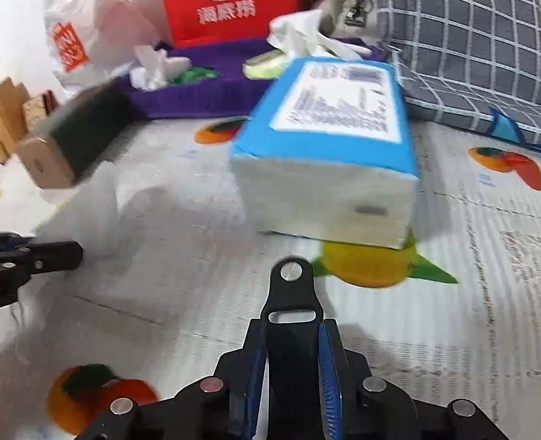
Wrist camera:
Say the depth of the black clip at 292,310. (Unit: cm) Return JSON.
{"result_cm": 12.8}
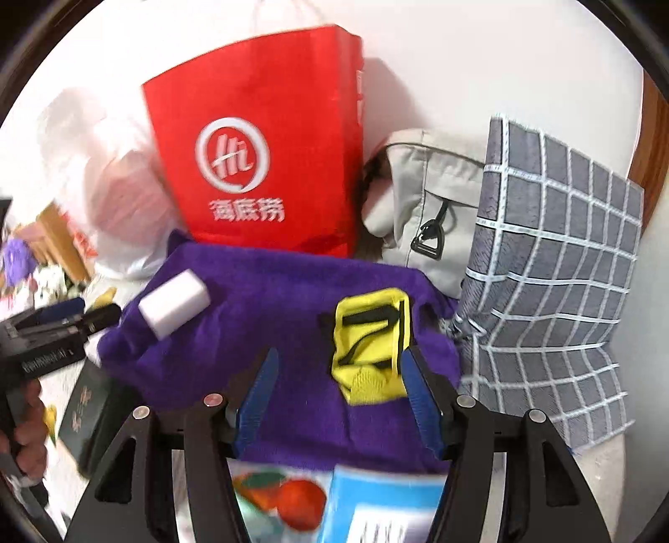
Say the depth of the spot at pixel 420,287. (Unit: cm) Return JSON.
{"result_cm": 24.8}
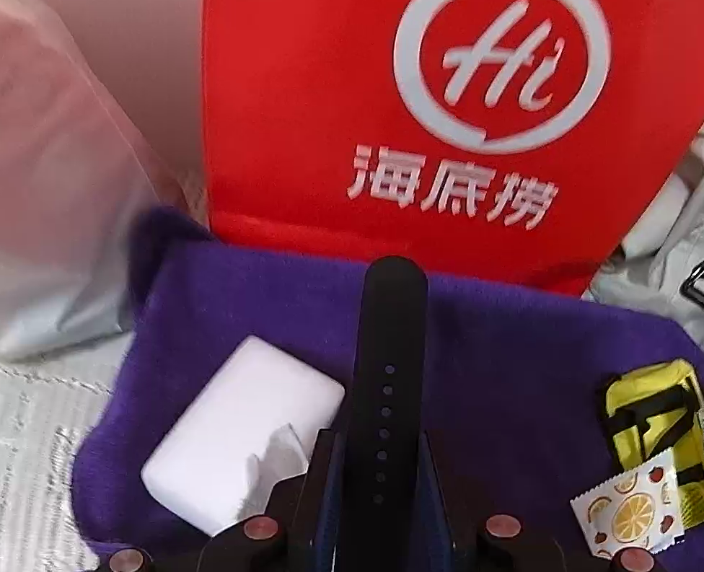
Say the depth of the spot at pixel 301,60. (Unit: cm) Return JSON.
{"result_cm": 14.9}
